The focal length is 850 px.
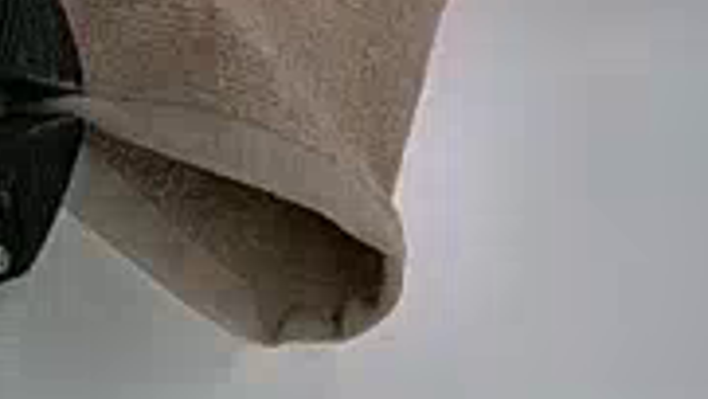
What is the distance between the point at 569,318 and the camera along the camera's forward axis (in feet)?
1.331

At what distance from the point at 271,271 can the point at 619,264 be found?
0.910 feet

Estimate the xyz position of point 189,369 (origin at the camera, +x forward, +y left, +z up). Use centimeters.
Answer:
(23.4, 4.4, -4.5)

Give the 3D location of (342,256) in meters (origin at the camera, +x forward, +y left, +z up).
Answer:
(0.254, 0.003, -0.016)

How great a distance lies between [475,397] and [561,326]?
0.272 feet

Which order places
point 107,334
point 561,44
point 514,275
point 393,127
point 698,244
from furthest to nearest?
point 698,244 > point 561,44 > point 514,275 > point 393,127 > point 107,334

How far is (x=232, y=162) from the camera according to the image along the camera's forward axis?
0.206 m

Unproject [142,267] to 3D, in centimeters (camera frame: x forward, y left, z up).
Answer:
(22.8, 5.5, -1.7)

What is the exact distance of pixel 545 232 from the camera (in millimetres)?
408

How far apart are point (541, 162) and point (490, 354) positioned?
0.116 meters

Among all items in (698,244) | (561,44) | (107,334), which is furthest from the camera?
(698,244)

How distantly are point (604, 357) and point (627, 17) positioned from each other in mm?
260

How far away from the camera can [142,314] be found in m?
0.226

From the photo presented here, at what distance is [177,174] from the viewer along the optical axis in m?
0.235

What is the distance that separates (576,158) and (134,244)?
0.949 feet

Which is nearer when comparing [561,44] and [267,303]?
[267,303]

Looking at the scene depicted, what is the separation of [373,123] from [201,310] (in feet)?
0.304

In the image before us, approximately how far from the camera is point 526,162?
407 millimetres

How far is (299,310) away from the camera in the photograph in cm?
24.7

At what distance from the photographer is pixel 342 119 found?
11.04 inches

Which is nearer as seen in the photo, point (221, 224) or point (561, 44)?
point (221, 224)

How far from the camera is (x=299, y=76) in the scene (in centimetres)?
26.8

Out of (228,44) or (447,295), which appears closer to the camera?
(228,44)
